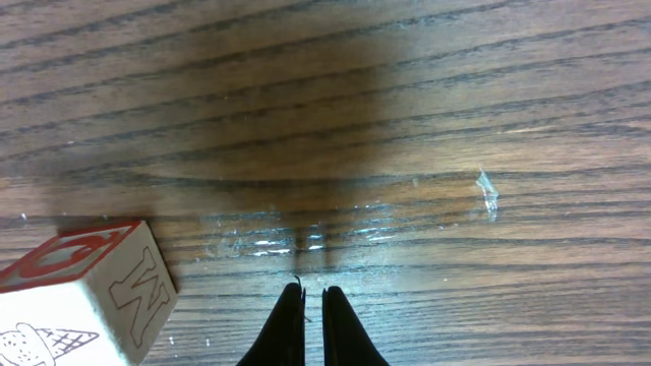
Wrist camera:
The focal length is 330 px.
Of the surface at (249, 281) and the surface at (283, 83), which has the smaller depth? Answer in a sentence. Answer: The surface at (283, 83) is in front.
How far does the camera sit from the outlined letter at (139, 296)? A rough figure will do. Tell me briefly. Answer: Roughly 9 centimeters from the viewpoint.
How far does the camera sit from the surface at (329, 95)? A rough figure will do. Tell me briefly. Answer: Depth: 9 centimeters.
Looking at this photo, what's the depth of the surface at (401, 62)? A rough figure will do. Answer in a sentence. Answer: The surface at (401, 62) sits about 8 centimeters away.
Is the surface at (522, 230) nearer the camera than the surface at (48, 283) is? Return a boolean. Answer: false
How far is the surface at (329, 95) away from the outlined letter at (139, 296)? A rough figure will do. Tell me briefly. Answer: About 8 centimeters, straight-line.
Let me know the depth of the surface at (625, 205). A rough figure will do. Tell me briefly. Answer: Somewhere near 10 centimeters.
